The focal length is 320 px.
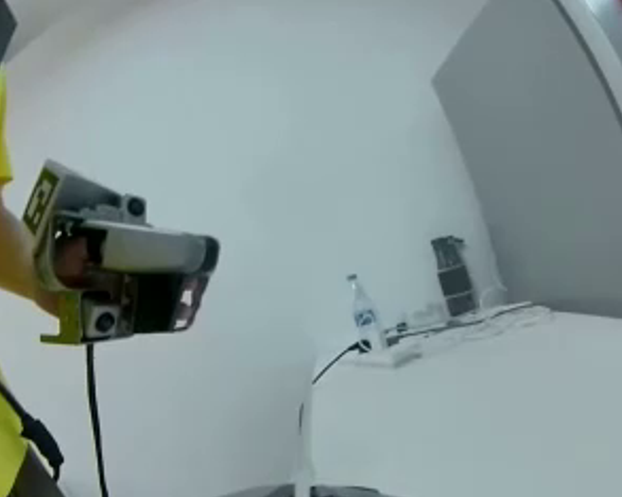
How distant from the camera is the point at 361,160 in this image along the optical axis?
1.052m

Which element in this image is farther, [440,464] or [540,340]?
[540,340]

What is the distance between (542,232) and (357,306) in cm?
55.2

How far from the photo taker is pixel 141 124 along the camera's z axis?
1148 mm

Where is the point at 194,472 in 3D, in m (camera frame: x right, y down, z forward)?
(-0.427, 0.780, 0.916)

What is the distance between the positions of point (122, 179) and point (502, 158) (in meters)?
1.232

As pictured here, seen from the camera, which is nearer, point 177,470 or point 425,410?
point 425,410

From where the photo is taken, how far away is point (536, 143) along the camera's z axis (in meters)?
0.662

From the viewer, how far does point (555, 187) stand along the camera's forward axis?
0.637 meters

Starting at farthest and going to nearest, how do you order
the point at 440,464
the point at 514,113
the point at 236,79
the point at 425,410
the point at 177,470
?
the point at 236,79 > the point at 177,470 > the point at 514,113 > the point at 425,410 > the point at 440,464

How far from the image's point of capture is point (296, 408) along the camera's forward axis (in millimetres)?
942

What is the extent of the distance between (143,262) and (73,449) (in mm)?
1321

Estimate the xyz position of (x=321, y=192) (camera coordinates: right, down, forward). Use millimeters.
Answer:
(34, -181, 1047)

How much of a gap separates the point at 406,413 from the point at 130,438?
1.077m

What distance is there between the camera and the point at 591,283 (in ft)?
1.887

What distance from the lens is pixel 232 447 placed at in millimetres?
929

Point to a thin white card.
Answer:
(304, 489)

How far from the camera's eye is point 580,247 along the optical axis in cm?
59.3
